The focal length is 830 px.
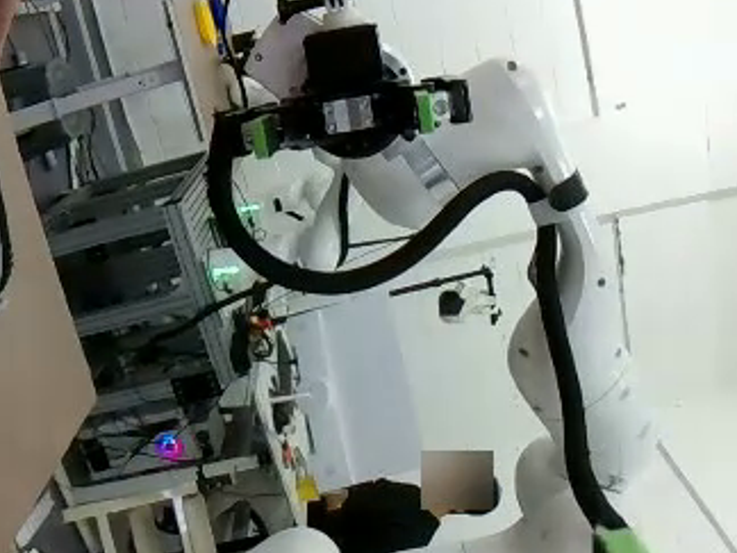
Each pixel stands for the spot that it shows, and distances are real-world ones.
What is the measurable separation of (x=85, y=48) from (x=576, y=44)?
232.2 cm

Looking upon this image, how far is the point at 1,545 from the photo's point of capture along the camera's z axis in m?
0.659

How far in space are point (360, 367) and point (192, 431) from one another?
0.789 meters

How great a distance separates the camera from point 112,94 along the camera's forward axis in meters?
2.278

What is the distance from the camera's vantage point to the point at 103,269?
263.2 cm

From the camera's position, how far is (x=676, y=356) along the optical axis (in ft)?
14.416

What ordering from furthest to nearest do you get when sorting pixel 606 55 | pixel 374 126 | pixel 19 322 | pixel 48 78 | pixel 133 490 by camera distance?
pixel 606 55 → pixel 133 490 → pixel 48 78 → pixel 19 322 → pixel 374 126

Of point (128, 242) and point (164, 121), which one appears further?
point (164, 121)

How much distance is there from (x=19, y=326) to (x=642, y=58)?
12.063 ft

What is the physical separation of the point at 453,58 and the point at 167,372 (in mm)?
2074

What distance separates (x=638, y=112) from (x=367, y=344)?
185.3cm

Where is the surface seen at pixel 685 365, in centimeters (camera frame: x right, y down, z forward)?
(179.0, 47.6, 441.2)

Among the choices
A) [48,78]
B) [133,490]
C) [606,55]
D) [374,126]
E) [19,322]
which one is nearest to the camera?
[374,126]

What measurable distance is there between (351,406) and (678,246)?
2028mm

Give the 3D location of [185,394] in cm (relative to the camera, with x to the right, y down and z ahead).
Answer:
(-63.4, 40.5, 279.5)

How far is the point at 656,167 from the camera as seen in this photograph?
4.053 m

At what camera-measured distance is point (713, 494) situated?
142.43 inches

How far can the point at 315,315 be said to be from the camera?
10.687ft

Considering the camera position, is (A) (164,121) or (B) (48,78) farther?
(A) (164,121)

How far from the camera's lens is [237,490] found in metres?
2.888

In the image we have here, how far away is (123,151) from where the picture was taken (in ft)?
12.640

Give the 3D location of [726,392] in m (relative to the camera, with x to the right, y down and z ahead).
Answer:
(2.067, 0.637, 4.429)

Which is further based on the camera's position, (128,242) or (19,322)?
(128,242)
